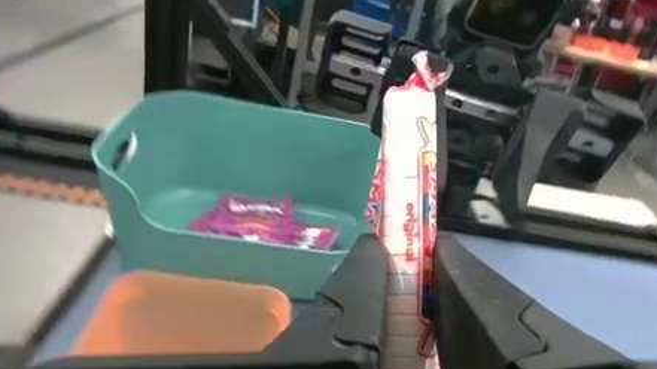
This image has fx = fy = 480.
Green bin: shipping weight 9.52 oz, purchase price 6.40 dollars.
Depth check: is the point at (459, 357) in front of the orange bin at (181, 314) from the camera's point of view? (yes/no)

yes

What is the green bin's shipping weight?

9.52 oz

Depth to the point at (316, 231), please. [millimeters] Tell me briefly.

About 535mm from the camera.

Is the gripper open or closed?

It is closed around a wrapped candy roll.

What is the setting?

A robotics lab or workshop

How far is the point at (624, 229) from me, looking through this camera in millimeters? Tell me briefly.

652mm.

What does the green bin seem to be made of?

It seems to be made of plastic.

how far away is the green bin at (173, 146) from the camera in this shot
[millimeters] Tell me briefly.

Its depth is about 533mm.

